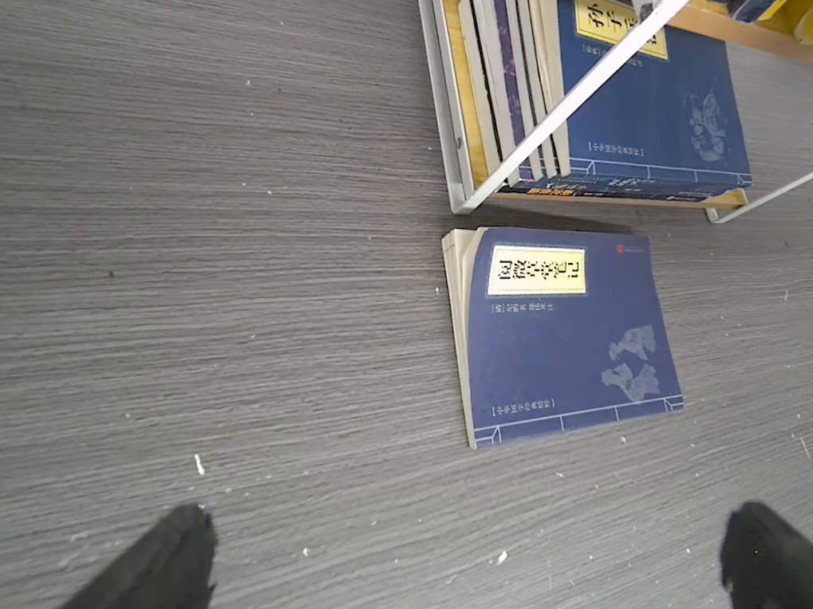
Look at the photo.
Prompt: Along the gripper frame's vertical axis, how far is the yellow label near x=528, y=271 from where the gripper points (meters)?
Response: 0.099 down

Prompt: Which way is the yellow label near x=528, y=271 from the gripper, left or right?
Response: right

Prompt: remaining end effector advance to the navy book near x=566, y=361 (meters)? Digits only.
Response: 0.234

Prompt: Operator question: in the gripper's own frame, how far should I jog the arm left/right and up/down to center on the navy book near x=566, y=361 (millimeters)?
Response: 73 to the right, then 155 down

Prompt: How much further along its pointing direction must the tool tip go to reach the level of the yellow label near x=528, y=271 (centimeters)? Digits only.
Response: 25.5

